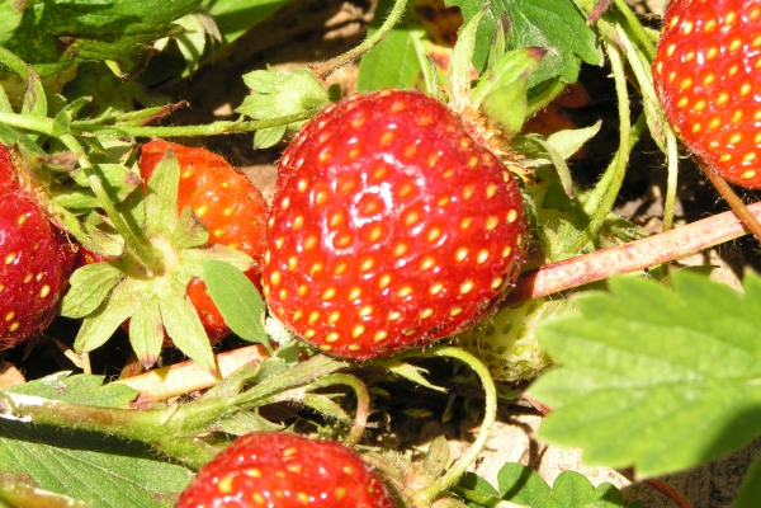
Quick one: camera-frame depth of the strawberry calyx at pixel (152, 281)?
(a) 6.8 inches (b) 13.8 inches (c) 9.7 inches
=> (a) 6.8 inches
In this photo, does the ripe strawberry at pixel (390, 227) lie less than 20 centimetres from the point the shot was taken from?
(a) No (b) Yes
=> (b) Yes
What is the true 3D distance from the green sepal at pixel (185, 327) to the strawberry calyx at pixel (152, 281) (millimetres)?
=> 7 millimetres
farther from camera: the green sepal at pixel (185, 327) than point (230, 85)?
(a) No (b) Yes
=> (a) No
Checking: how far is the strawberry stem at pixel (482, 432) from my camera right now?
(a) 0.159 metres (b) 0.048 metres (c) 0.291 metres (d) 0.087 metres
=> (a) 0.159 metres
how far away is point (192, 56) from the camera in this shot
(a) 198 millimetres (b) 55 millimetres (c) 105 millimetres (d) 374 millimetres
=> (a) 198 millimetres
